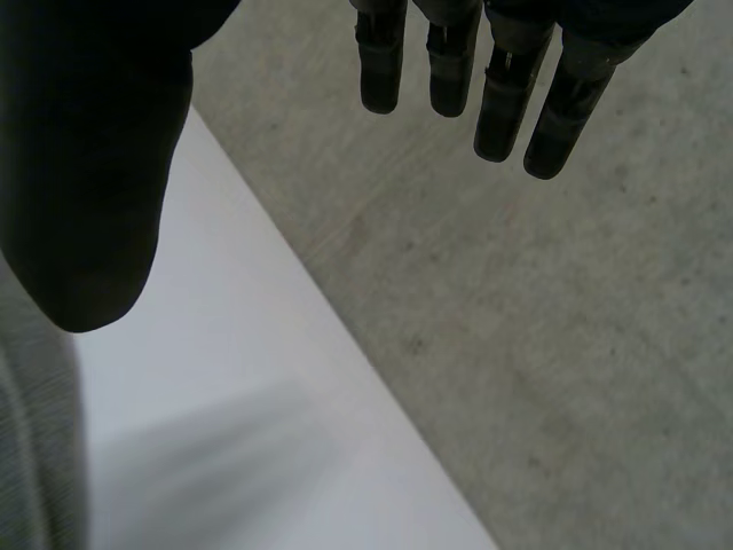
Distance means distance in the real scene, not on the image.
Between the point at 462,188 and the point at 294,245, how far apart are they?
0.274 meters

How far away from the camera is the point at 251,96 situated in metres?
0.760

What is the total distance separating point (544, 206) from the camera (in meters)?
0.553

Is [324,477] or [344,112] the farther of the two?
[344,112]

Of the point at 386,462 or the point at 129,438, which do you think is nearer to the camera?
the point at 129,438

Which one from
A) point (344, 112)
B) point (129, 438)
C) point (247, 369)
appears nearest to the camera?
point (129, 438)

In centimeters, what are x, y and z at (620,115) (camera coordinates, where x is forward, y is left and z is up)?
(51.7, -29.8, 18.0)

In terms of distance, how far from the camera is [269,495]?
1.317ft

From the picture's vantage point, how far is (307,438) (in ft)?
1.571

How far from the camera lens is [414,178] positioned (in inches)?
24.76

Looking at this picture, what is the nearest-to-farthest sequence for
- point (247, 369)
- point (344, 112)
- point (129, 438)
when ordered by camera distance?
point (129, 438)
point (247, 369)
point (344, 112)

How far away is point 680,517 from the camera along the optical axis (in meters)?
0.487

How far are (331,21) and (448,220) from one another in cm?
36.7

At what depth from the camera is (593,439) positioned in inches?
20.69

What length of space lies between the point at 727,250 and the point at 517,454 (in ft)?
1.081

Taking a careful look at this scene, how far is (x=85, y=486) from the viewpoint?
0.310 metres

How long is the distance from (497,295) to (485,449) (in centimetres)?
20.1

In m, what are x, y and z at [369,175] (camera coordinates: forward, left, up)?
(0.659, -0.010, 0.139)

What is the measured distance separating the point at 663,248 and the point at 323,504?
1.490 ft

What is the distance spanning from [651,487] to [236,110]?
0.797 m

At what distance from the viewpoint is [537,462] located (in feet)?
1.812

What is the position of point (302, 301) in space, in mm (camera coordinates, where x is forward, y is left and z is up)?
(641, 84, -44)

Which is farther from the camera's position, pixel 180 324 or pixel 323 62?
pixel 323 62
